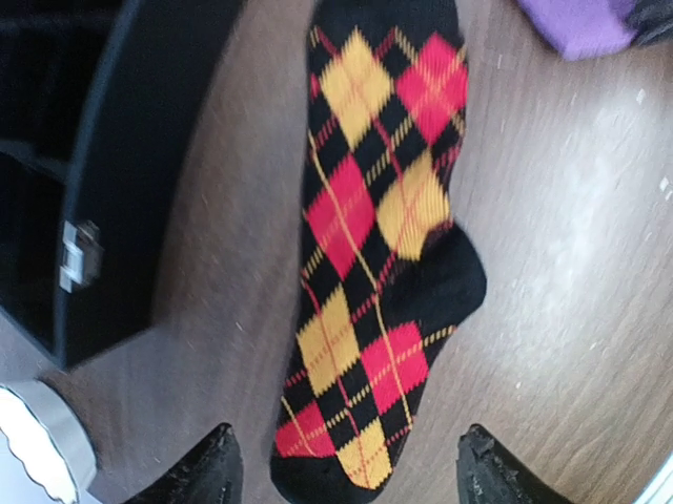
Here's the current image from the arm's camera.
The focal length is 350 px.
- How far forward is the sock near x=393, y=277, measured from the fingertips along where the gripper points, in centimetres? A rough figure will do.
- 9 cm
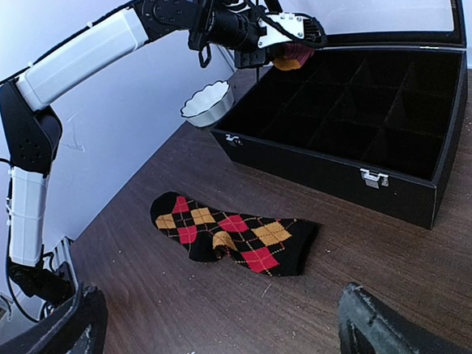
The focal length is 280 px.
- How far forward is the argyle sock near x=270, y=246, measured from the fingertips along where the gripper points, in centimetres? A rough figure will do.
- 19 cm
